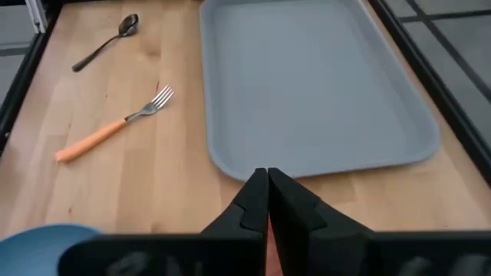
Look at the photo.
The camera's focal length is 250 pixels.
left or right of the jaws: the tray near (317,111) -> right
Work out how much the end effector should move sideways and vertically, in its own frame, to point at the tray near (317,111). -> 113 mm right, 51 mm down
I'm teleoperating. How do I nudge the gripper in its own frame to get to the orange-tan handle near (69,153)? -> 273 mm left, 96 mm down, 243 mm forward
